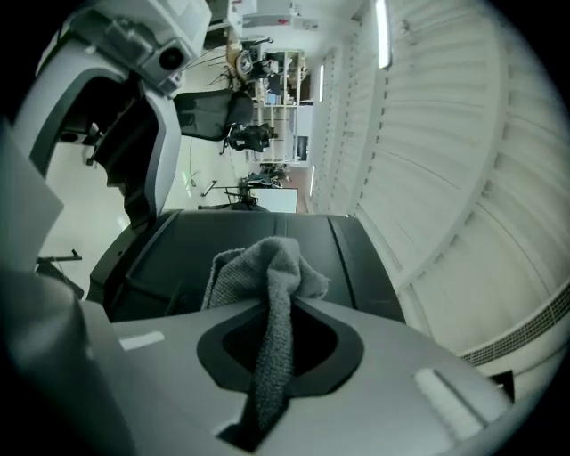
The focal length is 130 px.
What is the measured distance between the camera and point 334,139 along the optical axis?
311.1cm

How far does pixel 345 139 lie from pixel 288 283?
12.727 feet

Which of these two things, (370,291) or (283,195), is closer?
(370,291)

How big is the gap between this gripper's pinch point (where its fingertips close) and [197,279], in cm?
18.5

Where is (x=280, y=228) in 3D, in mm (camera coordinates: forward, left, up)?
(317, 12, -1)

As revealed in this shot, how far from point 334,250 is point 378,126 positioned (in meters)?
2.534

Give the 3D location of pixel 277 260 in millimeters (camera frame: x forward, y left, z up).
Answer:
(104, 7, -26)

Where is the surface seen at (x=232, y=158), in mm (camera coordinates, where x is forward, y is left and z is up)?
(3314, 1455, 1898)

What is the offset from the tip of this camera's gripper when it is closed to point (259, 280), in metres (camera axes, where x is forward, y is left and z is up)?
(0.004, 0.016, 0.007)

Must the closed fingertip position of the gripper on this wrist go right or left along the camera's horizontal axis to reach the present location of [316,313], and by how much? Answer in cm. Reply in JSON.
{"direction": "right", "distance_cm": 2.6}

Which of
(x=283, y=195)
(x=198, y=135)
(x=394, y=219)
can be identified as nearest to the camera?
(x=198, y=135)

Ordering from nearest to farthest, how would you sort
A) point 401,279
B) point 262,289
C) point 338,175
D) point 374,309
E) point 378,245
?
point 262,289 → point 374,309 → point 401,279 → point 378,245 → point 338,175

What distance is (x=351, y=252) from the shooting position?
11.09 inches

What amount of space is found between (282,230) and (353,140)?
3.293m

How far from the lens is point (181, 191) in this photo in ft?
5.448

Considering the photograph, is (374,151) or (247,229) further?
(374,151)

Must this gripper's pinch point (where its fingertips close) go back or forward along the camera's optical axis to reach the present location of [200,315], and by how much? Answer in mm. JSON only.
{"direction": "back", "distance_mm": 48}

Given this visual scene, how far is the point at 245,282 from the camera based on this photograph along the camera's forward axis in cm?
11.0

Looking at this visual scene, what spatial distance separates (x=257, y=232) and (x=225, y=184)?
10.806 feet

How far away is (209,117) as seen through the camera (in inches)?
27.28

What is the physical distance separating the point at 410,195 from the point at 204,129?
2090 mm

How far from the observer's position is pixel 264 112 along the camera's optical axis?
373.2 cm

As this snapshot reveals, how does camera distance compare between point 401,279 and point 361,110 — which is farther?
point 361,110

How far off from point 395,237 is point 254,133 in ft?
9.804

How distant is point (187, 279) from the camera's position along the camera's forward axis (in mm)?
204

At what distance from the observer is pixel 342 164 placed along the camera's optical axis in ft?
10.352

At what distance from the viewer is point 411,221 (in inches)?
47.97
